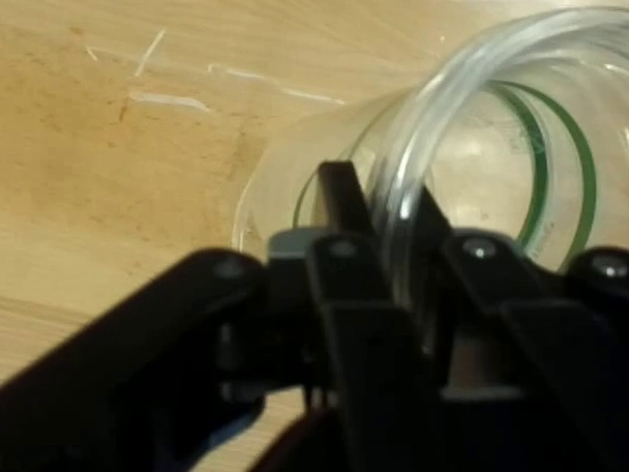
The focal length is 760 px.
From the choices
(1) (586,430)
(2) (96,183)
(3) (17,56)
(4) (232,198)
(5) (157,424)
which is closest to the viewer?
(1) (586,430)

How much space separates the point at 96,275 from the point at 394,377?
31.6 centimetres

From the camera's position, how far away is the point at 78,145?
14.47 inches

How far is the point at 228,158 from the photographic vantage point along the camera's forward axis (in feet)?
1.29

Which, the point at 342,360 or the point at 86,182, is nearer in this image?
the point at 342,360

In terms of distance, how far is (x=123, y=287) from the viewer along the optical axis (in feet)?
1.27

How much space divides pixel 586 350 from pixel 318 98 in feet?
1.05

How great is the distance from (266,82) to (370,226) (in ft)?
0.87

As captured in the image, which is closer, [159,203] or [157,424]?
[157,424]

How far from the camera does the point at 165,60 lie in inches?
14.74

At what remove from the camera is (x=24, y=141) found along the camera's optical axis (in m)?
0.36

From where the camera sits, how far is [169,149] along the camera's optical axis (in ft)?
1.26

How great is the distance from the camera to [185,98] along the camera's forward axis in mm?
382

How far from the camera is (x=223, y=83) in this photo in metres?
0.39

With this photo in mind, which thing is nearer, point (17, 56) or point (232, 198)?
point (17, 56)

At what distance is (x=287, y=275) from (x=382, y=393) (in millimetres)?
44

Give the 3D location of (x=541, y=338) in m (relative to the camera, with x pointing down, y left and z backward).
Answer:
(0.013, -0.028, -0.100)

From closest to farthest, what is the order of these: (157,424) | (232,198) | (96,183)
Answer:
1. (157,424)
2. (96,183)
3. (232,198)

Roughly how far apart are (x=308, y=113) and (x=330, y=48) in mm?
37

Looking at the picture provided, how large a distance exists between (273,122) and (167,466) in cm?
30.7

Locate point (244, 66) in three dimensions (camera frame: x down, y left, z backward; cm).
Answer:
(-8.8, 3.7, -38.9)

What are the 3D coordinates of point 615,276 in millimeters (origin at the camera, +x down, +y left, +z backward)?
(6, -46, -123)

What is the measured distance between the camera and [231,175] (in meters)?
0.40
